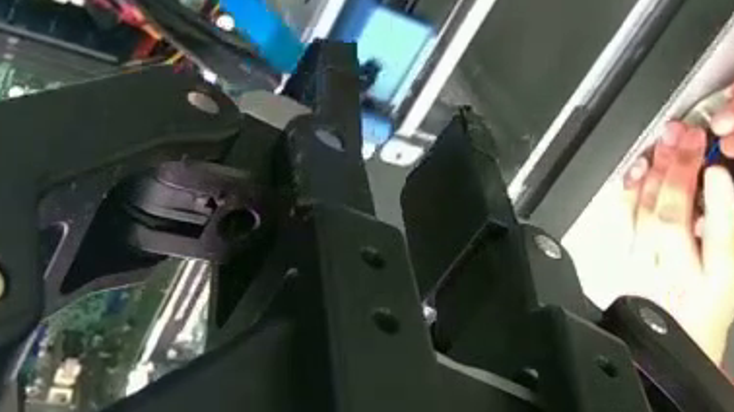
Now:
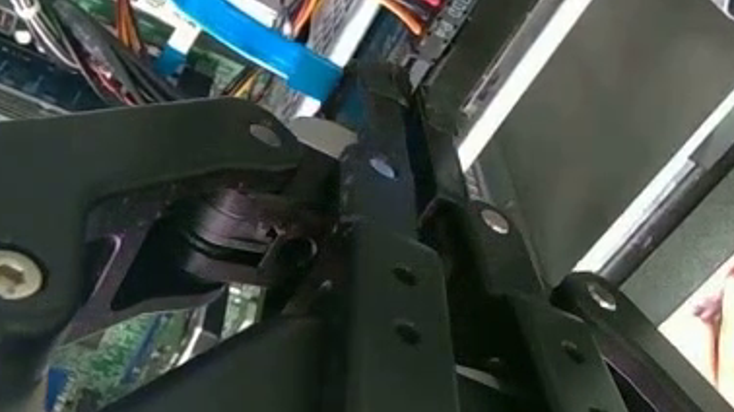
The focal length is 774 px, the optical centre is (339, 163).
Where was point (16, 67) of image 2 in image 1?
out of view
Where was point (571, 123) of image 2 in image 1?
out of view
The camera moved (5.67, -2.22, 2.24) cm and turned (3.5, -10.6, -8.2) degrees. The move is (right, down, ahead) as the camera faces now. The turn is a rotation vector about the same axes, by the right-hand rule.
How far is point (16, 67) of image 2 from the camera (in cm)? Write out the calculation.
In image 1: out of view, so can't triangulate
Estimated depth ≈ 31.2 cm
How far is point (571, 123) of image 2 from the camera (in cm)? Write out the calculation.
In image 1: out of view, so can't triangulate
Estimated depth ≈ 26.7 cm
